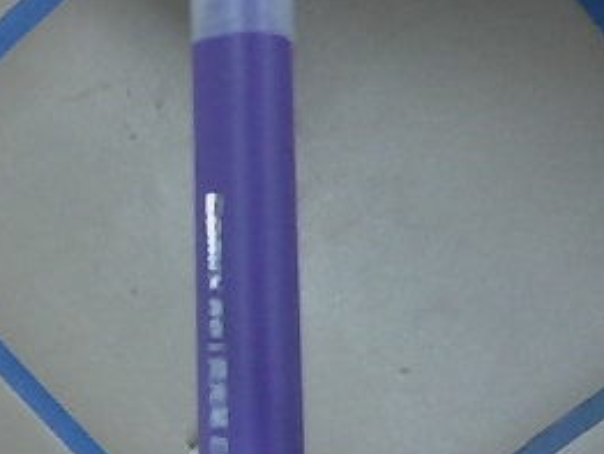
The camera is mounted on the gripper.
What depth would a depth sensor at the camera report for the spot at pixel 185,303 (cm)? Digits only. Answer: 38.6
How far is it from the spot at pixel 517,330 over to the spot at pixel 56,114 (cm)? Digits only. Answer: 17.9
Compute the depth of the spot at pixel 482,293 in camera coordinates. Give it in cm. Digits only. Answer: 38.7
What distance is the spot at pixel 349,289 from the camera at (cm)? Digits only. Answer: 38.6
